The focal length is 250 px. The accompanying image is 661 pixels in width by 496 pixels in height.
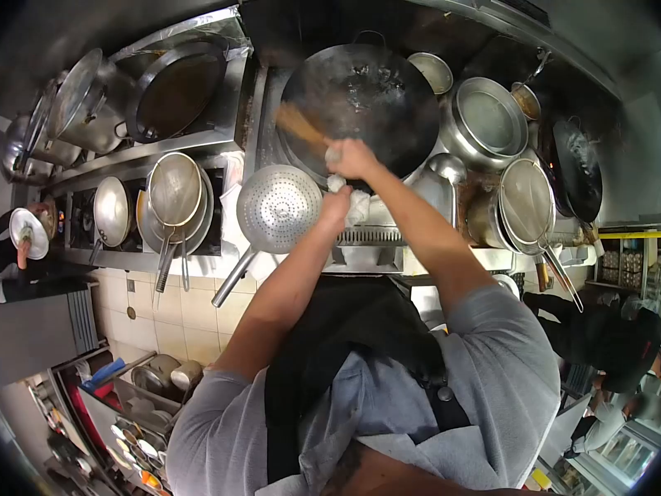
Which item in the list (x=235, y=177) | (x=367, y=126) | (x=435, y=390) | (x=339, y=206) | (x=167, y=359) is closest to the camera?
(x=435, y=390)

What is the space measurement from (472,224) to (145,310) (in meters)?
2.151

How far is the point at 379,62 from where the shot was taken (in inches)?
24.24

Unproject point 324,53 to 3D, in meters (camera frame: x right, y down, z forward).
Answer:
(-0.020, -0.580, 0.595)

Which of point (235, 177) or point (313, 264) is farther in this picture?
point (235, 177)

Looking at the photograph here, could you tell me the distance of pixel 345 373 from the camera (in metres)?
0.272

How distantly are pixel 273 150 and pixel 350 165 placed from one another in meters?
0.411

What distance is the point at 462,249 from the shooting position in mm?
398

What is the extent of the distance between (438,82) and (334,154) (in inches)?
20.23

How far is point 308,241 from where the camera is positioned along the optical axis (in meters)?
0.510

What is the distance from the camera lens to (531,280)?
147.4cm

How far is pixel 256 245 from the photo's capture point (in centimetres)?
73.3

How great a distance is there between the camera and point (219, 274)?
892mm

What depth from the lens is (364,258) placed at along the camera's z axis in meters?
0.768

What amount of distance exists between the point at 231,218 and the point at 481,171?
2.848ft

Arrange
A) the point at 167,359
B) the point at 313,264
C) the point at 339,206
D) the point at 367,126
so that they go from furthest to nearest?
1. the point at 167,359
2. the point at 367,126
3. the point at 339,206
4. the point at 313,264

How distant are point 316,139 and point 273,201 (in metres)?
0.252

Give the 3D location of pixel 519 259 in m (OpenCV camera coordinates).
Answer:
(0.717, 0.053, 0.768)

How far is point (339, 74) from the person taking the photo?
0.651 meters

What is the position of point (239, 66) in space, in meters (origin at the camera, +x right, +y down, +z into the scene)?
(-0.324, -0.629, 0.680)

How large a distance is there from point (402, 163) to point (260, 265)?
50.2cm

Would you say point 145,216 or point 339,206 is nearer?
point 339,206
